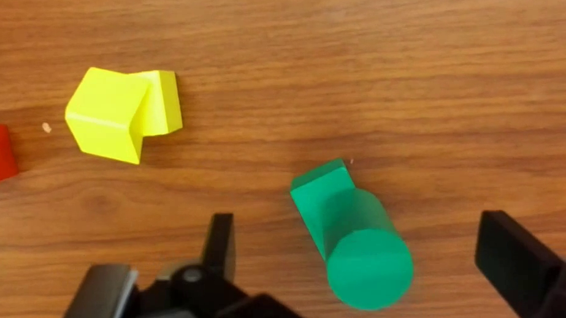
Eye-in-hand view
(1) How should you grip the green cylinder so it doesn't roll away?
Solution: Close gently on opposite curved sides.
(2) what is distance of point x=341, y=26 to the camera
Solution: 23.1 cm, roughly.
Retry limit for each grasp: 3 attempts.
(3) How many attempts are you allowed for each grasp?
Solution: I am allowed 3 attempts for each grasp.
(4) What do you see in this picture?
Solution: I see yellow and green blocks on a brown wood-grain surface, part of a red object at the left edge, and dark gripper parts near the bottom and right.
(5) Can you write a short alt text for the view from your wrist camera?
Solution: Colorful toy blocks on a wood-grain surface, seen between black gripper fingers.
